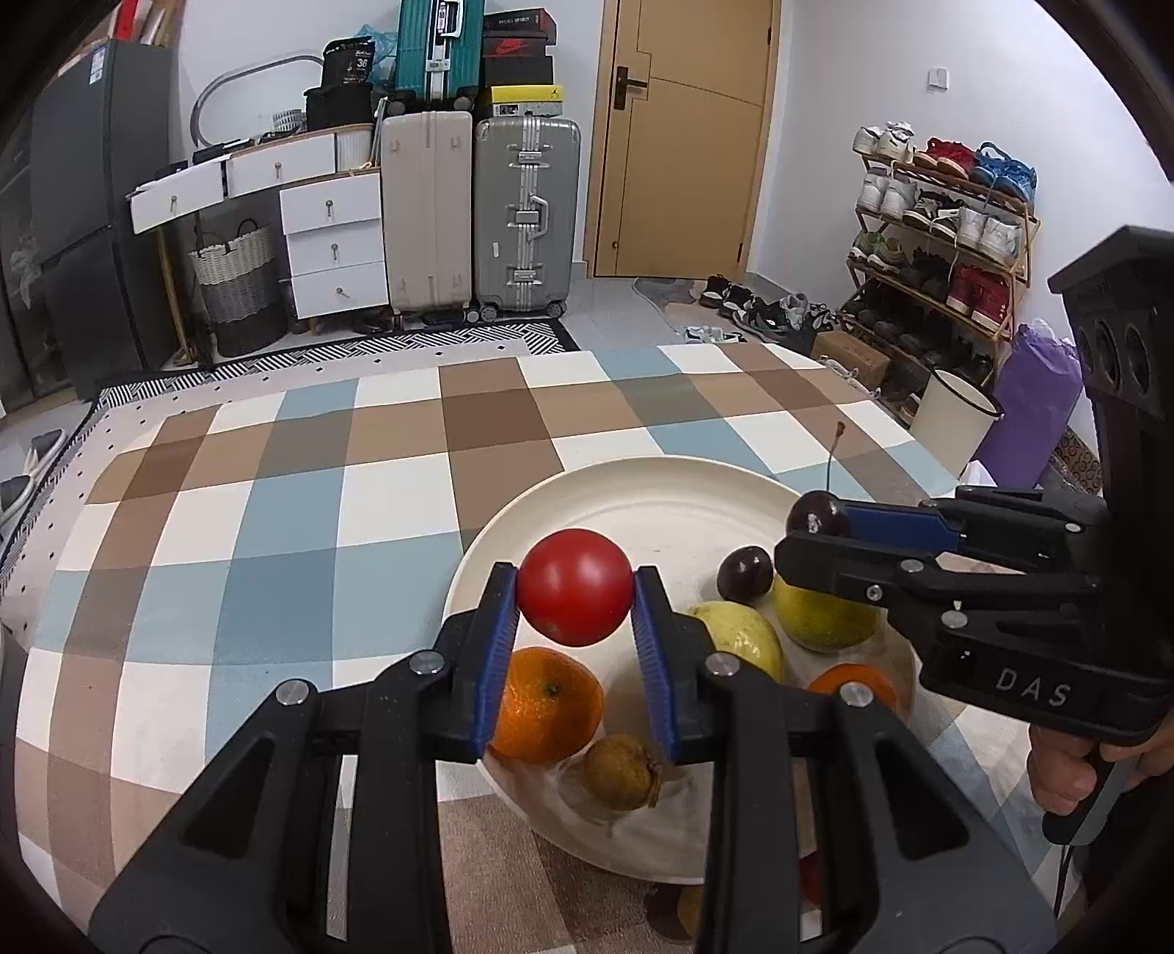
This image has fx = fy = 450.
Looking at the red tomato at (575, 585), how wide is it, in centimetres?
3.1
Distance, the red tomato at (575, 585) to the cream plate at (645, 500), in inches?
6.5
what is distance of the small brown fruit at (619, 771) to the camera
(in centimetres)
13.2
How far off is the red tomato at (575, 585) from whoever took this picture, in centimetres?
11.0
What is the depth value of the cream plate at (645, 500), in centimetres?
26.9
